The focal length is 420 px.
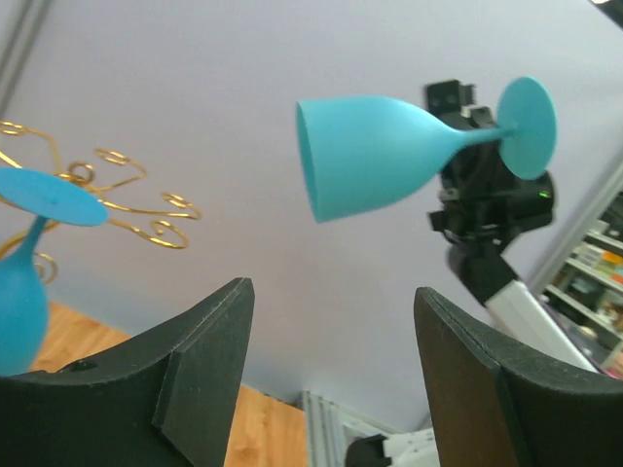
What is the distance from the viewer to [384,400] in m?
0.93

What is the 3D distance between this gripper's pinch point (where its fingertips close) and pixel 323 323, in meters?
0.73

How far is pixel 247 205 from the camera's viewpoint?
787 millimetres

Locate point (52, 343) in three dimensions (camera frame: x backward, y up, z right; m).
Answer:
(-0.656, -0.169, -0.396)

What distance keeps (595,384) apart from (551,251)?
0.90 meters

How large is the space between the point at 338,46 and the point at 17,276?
1.965ft

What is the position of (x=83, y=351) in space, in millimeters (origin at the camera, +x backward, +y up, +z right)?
(-676, -187, -360)

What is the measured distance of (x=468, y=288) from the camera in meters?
0.49

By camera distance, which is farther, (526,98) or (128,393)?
(526,98)

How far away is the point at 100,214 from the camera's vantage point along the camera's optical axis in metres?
0.32

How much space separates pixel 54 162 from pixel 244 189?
12.80 inches

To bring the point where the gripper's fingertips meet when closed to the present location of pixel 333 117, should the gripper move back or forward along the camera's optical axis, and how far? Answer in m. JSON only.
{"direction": "forward", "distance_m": 0.124}

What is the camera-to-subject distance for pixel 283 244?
81.2cm

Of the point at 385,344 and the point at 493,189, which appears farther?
the point at 385,344

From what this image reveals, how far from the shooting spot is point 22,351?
0.32 m

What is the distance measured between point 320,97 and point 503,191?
0.43 metres

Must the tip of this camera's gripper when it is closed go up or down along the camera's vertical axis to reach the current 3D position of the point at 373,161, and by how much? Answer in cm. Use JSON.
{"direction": "up", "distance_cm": 6.7}

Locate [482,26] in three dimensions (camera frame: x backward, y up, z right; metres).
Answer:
(-0.723, 0.365, 0.301)

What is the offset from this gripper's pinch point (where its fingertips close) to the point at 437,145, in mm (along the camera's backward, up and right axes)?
(-136, 81, 80)

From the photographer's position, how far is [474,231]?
477 mm

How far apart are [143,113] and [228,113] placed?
0.467ft

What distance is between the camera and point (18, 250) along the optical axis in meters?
0.32

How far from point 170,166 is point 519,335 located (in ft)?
2.02

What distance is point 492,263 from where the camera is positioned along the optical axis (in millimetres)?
477

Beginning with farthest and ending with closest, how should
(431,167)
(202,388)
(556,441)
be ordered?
(431,167) → (202,388) → (556,441)

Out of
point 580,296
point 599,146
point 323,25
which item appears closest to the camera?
point 323,25

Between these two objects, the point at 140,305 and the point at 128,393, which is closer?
the point at 128,393
